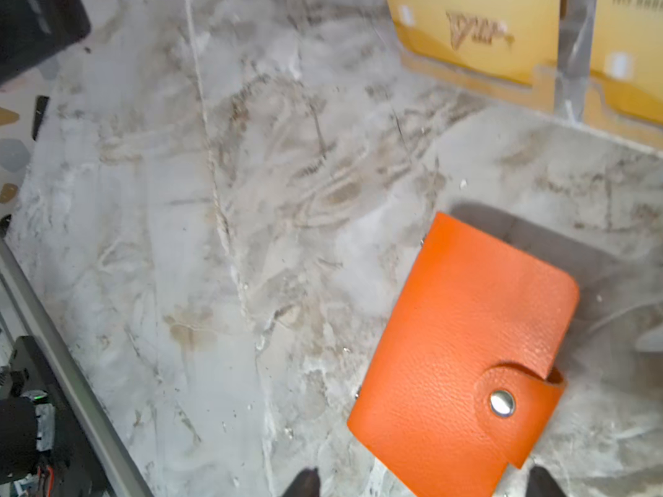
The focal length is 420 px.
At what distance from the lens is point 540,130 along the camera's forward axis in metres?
0.165

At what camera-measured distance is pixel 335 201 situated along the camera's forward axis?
239mm

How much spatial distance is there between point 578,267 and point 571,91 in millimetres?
64

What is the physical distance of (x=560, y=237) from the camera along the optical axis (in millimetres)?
155

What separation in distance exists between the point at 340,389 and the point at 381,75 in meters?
0.159

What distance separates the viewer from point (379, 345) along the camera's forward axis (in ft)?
0.626

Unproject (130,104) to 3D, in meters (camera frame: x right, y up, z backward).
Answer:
(-0.168, 0.118, -0.415)

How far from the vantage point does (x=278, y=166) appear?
0.275 meters

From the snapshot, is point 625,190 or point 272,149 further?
point 272,149

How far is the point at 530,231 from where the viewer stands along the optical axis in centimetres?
16.3

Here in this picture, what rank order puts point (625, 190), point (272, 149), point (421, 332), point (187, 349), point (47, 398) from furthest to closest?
point (47, 398)
point (187, 349)
point (272, 149)
point (421, 332)
point (625, 190)

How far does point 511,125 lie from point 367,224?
0.284 ft

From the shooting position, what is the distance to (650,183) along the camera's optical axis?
0.439 feet

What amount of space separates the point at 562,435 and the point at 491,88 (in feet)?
0.457

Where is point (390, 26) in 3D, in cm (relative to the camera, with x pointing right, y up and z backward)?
(3.4, 11.4, -22.8)

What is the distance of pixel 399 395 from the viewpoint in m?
0.178

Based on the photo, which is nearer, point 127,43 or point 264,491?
point 264,491

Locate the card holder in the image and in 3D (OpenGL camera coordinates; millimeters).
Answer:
(455, 369), at (51, -46, -162)
